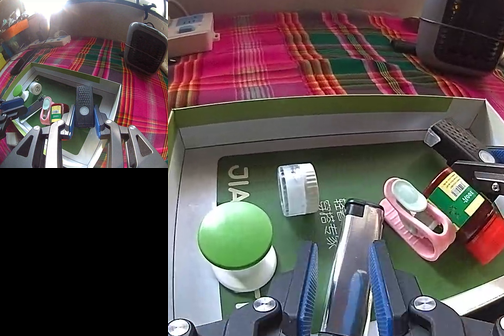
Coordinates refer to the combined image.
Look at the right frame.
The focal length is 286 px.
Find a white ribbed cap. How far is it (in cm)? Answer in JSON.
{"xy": [297, 182], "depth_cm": 14.2}
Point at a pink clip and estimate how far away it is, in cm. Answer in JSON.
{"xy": [414, 223], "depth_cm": 14.3}
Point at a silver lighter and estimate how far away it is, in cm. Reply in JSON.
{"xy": [350, 269], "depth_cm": 12.7}
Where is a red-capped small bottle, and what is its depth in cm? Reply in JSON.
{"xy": [466, 212], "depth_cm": 14.6}
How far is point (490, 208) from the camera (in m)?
0.145
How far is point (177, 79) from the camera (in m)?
0.231
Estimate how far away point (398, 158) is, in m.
0.202
